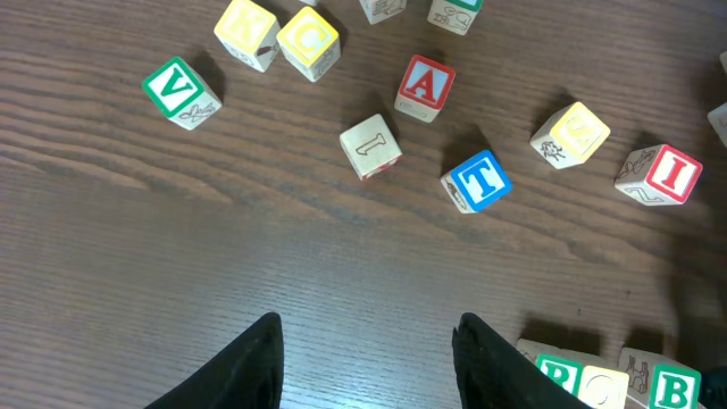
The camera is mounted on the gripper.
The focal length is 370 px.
Q: Would at least one of these be false in the camera view: 'the block seen at (175, 86) is left of the gripper', 'the gripper is right of the block seen at (175, 86)'?
1) no
2) yes
A: 1)
Q: In a frame centered on the block seen at (175, 86) with image x pointing right, is the x coordinate of the wooden cube seen at (309, 41) negative or positive?
1) positive
2) negative
A: 1)
